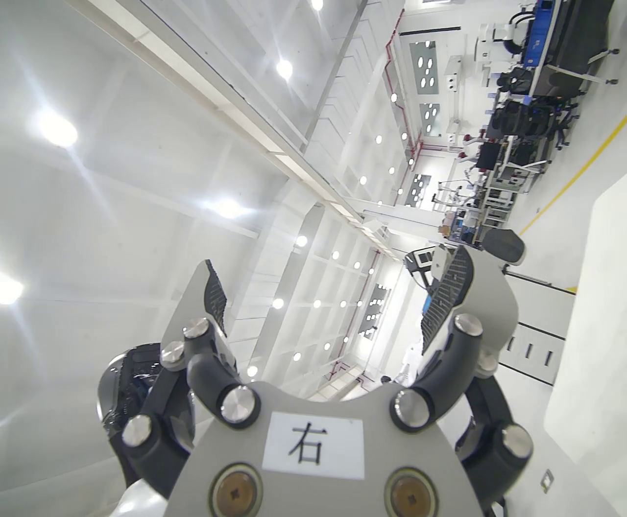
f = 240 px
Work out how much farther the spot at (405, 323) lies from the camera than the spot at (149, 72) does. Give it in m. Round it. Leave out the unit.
5.1
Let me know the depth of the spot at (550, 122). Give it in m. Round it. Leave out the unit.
3.3
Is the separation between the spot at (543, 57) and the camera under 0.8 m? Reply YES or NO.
NO
